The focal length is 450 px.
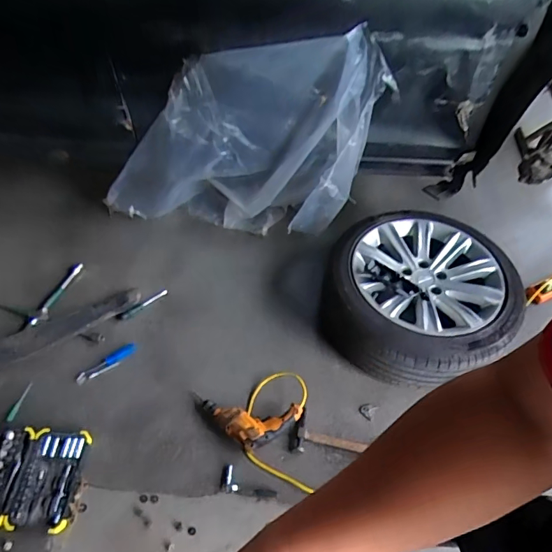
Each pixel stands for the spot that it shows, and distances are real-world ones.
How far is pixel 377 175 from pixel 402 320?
0.560 m

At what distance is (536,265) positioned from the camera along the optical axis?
2.028 metres

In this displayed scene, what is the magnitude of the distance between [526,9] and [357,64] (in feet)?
1.518

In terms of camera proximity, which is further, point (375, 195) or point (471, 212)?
point (471, 212)

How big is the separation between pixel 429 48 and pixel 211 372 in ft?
3.942

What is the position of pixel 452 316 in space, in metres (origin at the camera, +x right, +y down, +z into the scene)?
(0.534, 0.122, 1.350)

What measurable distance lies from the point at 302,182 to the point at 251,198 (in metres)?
0.195

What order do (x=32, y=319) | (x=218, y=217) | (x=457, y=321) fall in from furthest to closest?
(x=218, y=217)
(x=32, y=319)
(x=457, y=321)

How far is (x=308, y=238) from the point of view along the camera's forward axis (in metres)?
1.716

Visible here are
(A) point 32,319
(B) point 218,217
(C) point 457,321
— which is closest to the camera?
(C) point 457,321

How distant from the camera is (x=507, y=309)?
1341 millimetres

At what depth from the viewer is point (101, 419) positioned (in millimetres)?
1318

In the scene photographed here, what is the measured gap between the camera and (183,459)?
4.124 feet

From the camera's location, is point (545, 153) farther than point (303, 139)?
Yes

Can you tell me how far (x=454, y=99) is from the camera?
1.338 m

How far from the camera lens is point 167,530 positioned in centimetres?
114.4

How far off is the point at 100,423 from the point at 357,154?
114.8cm

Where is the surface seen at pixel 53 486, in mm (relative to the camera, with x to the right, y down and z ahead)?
(-603, 572, 1201)

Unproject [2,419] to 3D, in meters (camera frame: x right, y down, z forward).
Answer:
(-0.802, 0.419, 1.299)

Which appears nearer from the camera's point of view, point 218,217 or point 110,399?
point 110,399

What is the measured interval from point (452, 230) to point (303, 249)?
0.533 metres

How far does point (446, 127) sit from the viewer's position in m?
1.420

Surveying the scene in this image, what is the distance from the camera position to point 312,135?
1.441 meters
